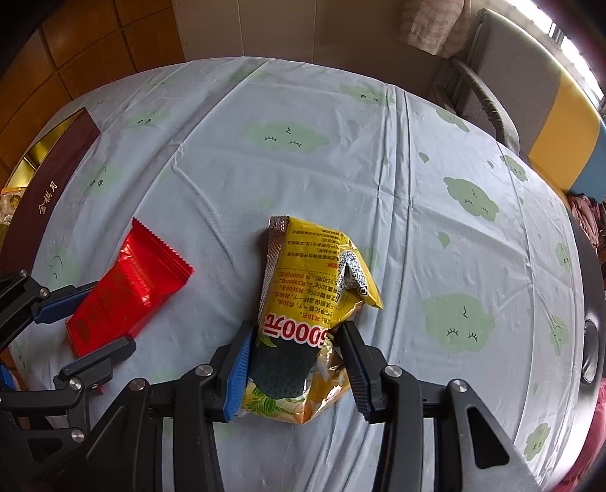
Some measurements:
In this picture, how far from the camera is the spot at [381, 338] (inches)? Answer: 5.0 inches
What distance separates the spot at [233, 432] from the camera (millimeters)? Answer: 101 millimeters
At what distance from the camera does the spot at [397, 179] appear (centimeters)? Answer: 16.8 centimeters
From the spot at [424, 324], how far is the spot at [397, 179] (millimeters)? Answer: 114 millimeters
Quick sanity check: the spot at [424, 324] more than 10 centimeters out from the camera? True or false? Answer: True
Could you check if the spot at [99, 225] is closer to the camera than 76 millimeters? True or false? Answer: False
